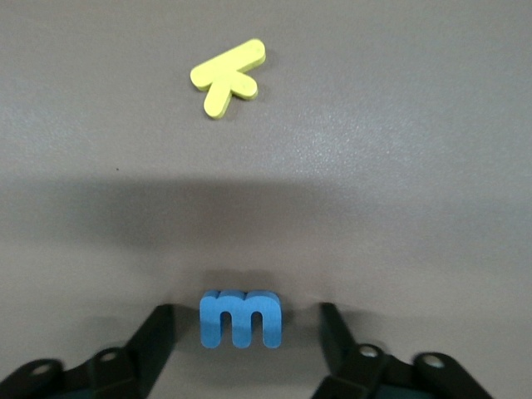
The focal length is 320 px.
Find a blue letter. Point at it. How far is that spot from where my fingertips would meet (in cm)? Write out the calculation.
Where the fingertips would meet: pixel (246, 318), depth: about 16.4 cm
Blue letter: pixel (241, 303), depth: about 14.0 cm
Ahead = object depth - fingertip depth = 14.0 - 16.4 = -2.4 cm
Right of the fingertips: about -0.1 cm
Down from the fingertips: about -1.5 cm
Distance = sqrt(ahead^2 + right^2 + down^2) = sqrt((-2.4)^2 + (-0.1)^2 + (-1.5)^2) = 2.8 cm
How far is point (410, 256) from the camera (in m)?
0.145
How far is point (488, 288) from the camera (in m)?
0.146
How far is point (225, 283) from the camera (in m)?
0.147
